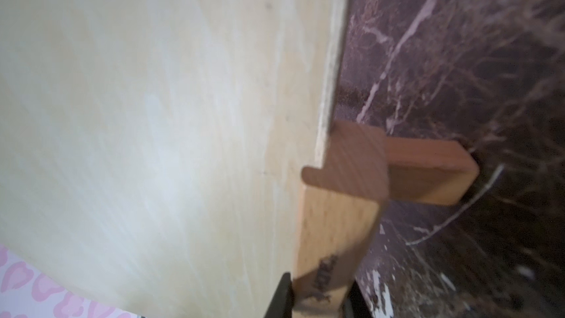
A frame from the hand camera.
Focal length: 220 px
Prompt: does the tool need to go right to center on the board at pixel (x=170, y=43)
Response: No

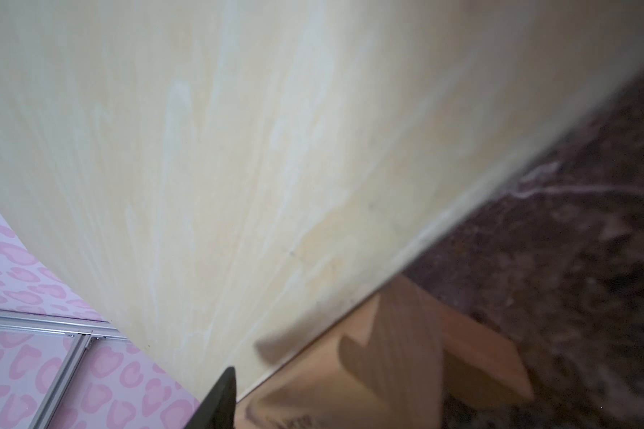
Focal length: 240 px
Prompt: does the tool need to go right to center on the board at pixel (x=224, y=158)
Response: No

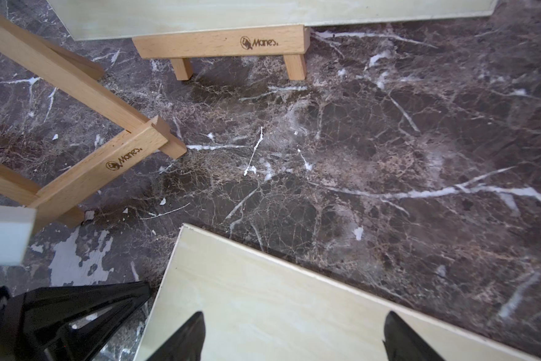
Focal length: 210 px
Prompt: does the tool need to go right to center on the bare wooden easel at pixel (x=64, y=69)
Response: No

